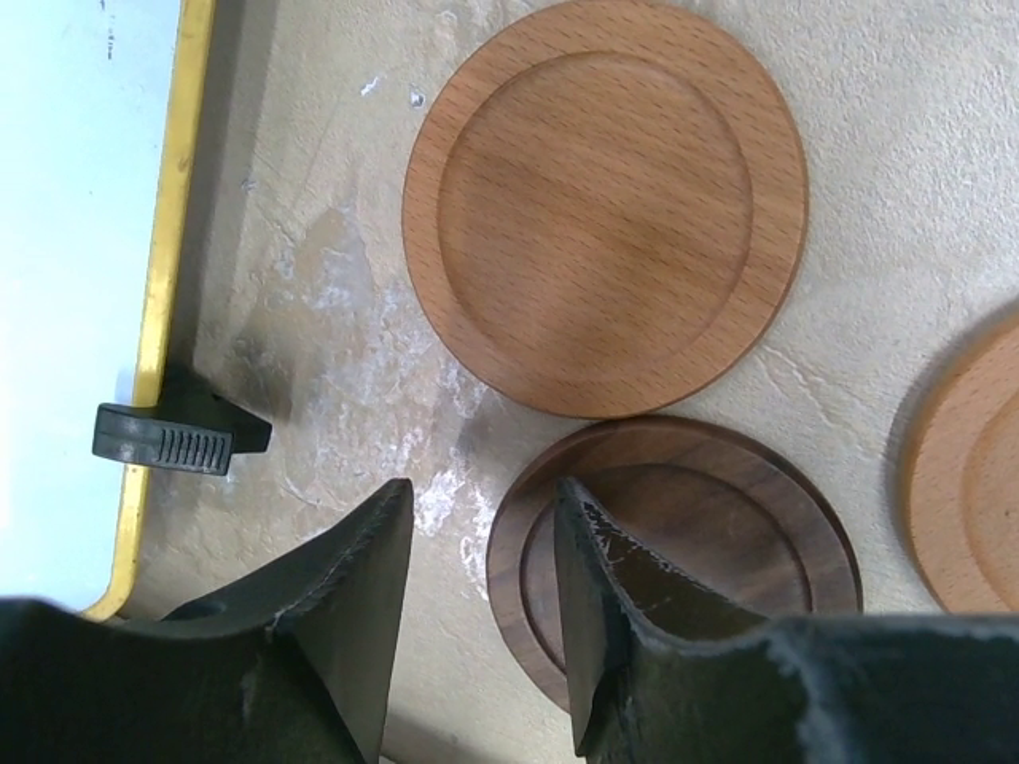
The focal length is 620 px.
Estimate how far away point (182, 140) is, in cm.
13.9
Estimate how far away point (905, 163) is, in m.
0.121
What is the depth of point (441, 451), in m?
0.167
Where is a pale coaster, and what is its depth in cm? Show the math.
Location: (605, 204)
Edge pixels: (403, 209), (806, 209)
Apparent span = 806 − 403 = 403 px
True span ≈ 8.9 cm
Depth = focal length × true span ÷ apparent span = 620 × 8.9 ÷ 403 = 13.7 cm
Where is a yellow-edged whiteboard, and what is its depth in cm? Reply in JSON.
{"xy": [80, 239], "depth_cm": 14.1}
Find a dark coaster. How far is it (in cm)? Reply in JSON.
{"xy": [685, 541], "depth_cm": 14.6}
